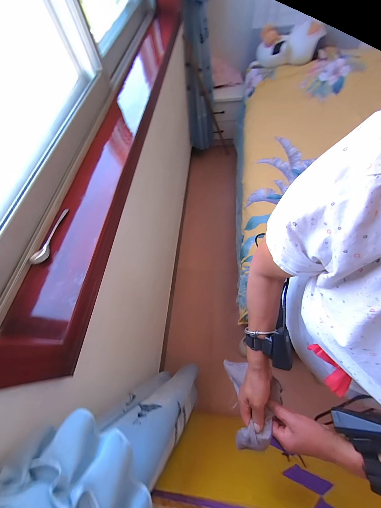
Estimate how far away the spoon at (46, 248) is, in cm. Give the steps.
Edge pixels: (69, 210), (30, 264)
Physical span parallel to the image plane ~ 15.7 cm
Apparent span = sqrt((69 - 30)**2 + (264 - 210)**2) = 67 px
Focal length ~ 190 px
Distance from the camera = focal length * physical span / apparent span = 190 * 15.7 / 67 = 44.5 cm
